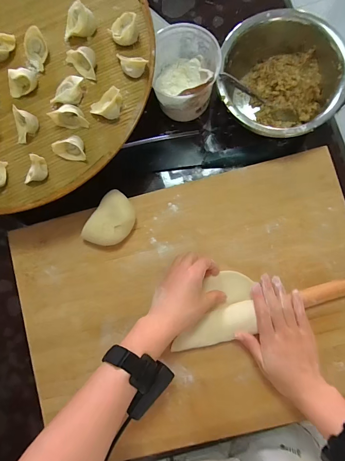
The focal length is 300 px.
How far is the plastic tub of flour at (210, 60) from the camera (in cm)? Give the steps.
Edges: (186, 22), (186, 121)
Physical size ≈ 16.1 cm
Size in pixels = 121 - 22 = 99 px
Depth = focal length · physical size / size in pixels = 300 · 16.1 / 99 = 48.8 cm
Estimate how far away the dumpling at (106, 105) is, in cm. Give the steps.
Edges: (112, 86), (112, 120)
Physical size ≈ 4.7 cm
Size in pixels = 120 - 86 = 34 px
Depth = focal length · physical size / size in pixels = 300 · 4.7 / 34 = 41.5 cm
